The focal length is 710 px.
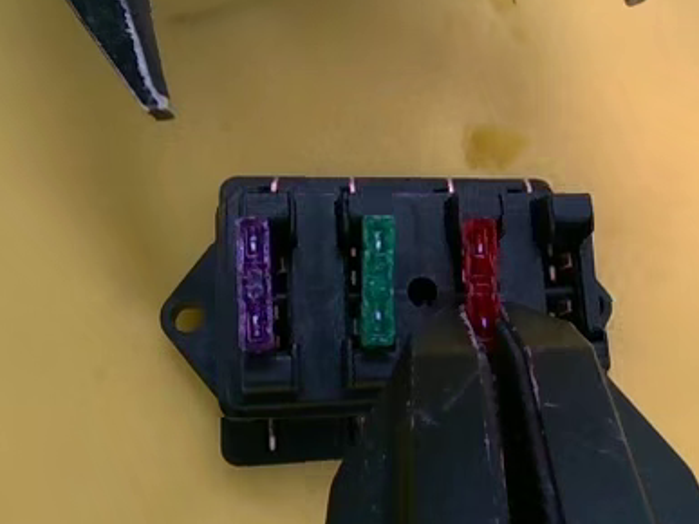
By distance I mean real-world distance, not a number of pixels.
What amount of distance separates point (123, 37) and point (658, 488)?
89 mm

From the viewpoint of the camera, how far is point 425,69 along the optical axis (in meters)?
0.15

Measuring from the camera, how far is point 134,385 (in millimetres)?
133

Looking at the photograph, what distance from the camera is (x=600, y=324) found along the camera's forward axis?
4.96 inches

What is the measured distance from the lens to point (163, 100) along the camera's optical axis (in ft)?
0.35

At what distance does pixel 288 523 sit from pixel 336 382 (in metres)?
0.03

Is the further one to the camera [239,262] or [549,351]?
[239,262]

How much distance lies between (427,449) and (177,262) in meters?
0.09

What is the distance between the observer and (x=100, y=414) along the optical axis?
0.13 meters

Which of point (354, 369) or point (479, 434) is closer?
point (479, 434)

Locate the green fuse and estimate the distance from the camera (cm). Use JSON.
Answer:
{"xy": [380, 280], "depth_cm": 11.9}

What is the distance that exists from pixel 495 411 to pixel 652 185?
0.325 feet

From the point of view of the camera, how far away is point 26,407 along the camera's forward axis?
131mm

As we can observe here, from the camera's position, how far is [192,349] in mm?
130

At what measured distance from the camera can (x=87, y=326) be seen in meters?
0.14

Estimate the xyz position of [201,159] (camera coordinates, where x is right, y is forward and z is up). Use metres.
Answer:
(-0.029, 0.144, 0.020)

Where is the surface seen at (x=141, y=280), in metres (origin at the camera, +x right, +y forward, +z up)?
(-0.039, 0.138, -0.004)

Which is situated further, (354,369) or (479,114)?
(479,114)
